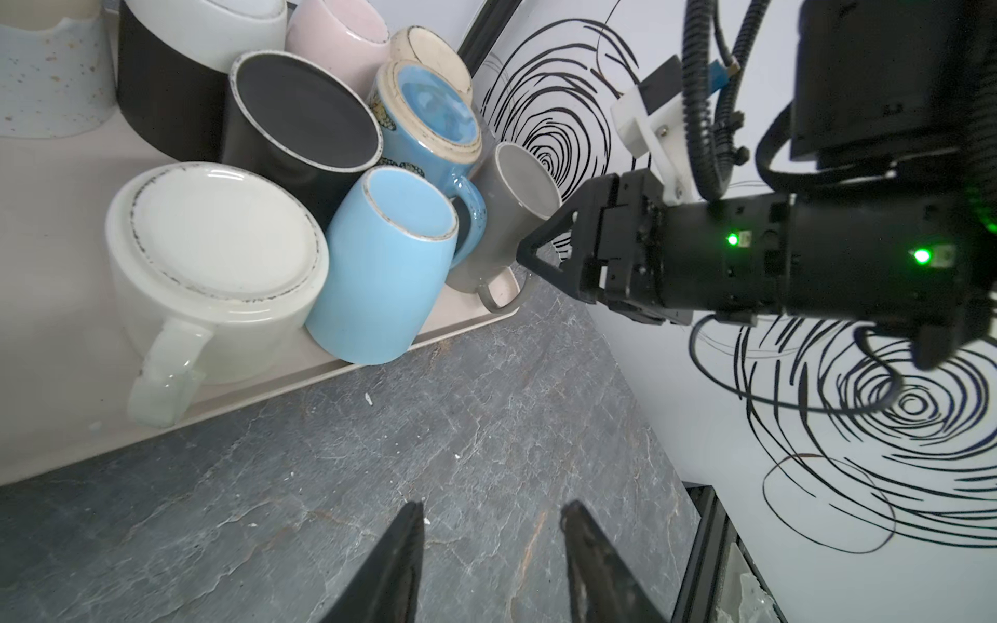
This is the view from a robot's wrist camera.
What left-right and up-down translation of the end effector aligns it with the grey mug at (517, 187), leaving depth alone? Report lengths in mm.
21 millimetres right, then 50 millimetres up
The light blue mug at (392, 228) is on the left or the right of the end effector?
left
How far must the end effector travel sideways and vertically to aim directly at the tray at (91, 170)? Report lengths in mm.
232 millimetres left, then 68 millimetres up
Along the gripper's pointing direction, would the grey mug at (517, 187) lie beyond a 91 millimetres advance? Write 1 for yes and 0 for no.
1
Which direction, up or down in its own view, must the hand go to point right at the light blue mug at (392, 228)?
up
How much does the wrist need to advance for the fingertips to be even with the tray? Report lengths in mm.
~159 millimetres
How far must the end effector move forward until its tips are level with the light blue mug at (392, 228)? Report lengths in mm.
~117 millimetres
